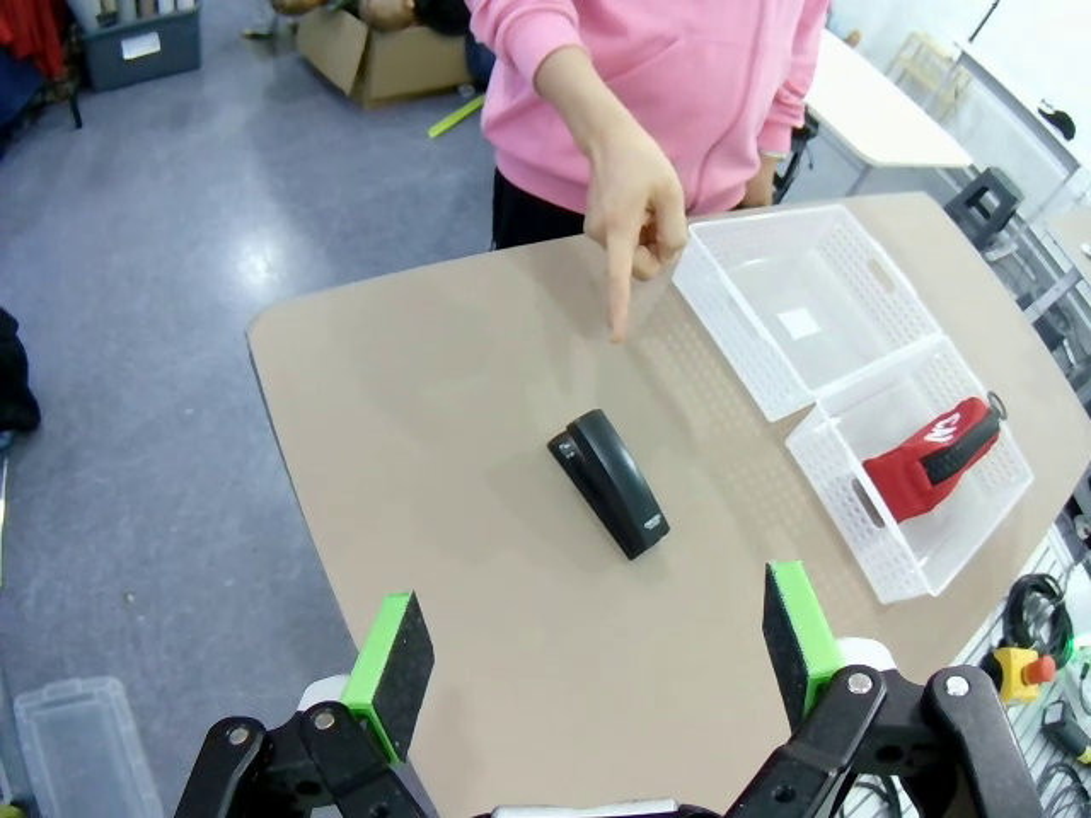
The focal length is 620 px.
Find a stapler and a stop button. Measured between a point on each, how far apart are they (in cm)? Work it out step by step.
Stapler: at (609, 483), depth ≈ 46.3 cm
Stop button: at (1032, 670), depth ≈ 60.2 cm
Offset in the image plane ≈ 67.4 cm
Depth offset = 60.2 - 46.3 = 13.9 cm
Distance = sqrt(offset in the image plane^2 + depth offset^2) = sqrt(67.4^2 + 13.9^2) = 68.8 cm
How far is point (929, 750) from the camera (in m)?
0.076
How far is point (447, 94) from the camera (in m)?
2.209
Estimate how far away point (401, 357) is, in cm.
52.1
